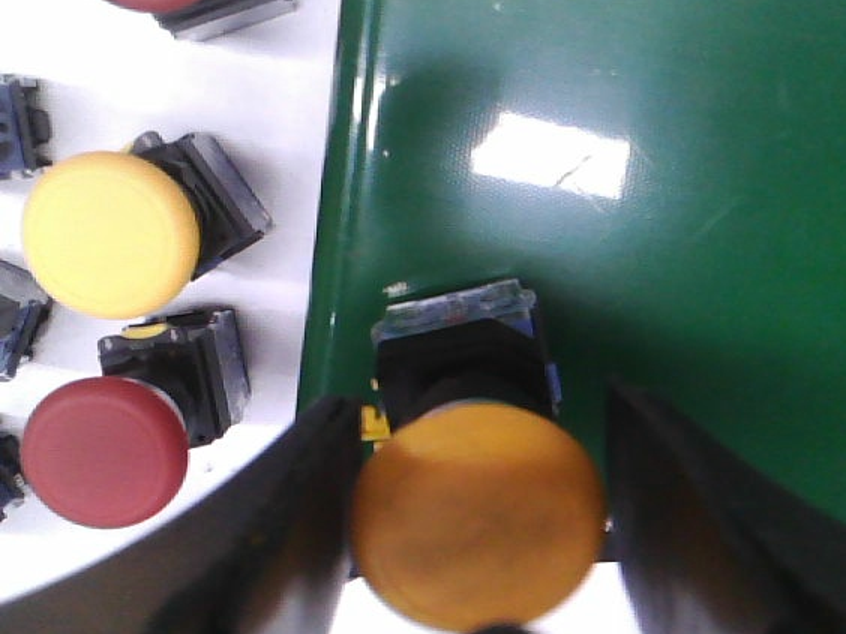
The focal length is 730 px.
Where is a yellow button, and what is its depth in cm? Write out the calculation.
Pixel: (111, 230)
Opposite edges: (111, 153), (111, 318)
Apparent size = 318 − 153 = 165 px
True size ≈ 3.8 cm
Distance from the camera = focal length × true size ÷ apparent size = 730 × 3.8 ÷ 165 = 16.8 cm
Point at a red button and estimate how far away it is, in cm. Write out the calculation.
Pixel: (105, 439)
Opposite edges: (21, 451), (186, 451)
Apparent size = 186 − 21 = 165 px
True size ≈ 3.8 cm
Distance from the camera = focal length × true size ÷ apparent size = 730 × 3.8 ÷ 165 = 16.8 cm
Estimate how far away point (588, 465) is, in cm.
11.2
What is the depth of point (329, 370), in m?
0.182
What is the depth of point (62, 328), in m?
0.248
